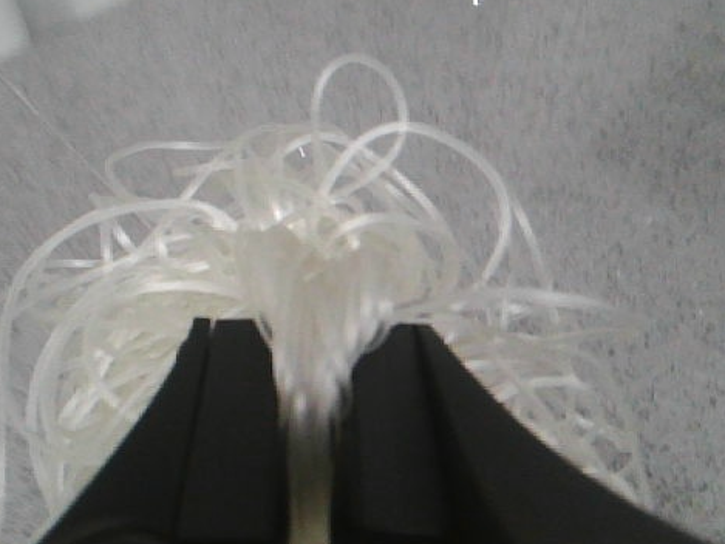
### Taking depth into account, what's the distance between the surface at (x=367, y=119) and the surface at (x=25, y=241)? Answer in centimeters.
About 19.1 cm, straight-line.

### Is the surface at (x=20, y=61) farther from the camera than the surface at (x=319, y=295), or is it the other way around?
The surface at (x=20, y=61), it's more distant.

### Where along the depth axis is the surface at (x=430, y=113), counting from the camera? Answer in centimeters.
42.6 cm, roughly.

### Quick one: depth of the surface at (x=25, y=241)? Answer in centimeters.
The surface at (x=25, y=241) sits about 36.2 cm away.

### Depth-wise, the surface at (x=688, y=8) or the surface at (x=34, y=280): which comes first?
The surface at (x=34, y=280) is in front.

### Say whether the surface at (x=367, y=119) is located less than 90 cm from the camera that shot this.
Yes

### distance from the surface at (x=20, y=61) to the surface at (x=430, y=113)? Answer in centimeters.
I'd say 25.3 cm.

